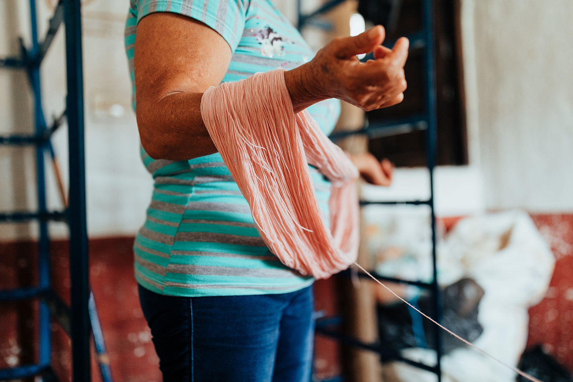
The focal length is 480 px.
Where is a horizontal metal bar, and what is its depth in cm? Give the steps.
Pixel: (375, 349)
Edges: (317, 329), (438, 371)
Size in pixels = sqrt((438 - 317)^2 + (371 - 329)^2) = 128 px
True size ≈ 36.4 cm
Depth = focal length * true size / size in pixels = 480 * 36.4 / 128 = 136.5 cm
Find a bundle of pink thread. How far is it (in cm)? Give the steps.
Pixel: (285, 172)
Edges: (232, 82), (340, 270)
Size in pixels = sqrt((340 - 232)^2 + (270 - 82)^2) = 217 px
True size ≈ 26.3 cm
Depth = focal length * true size / size in pixels = 480 * 26.3 / 217 = 58.2 cm
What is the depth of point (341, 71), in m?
0.44
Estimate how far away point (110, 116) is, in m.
1.38
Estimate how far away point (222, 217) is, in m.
0.65
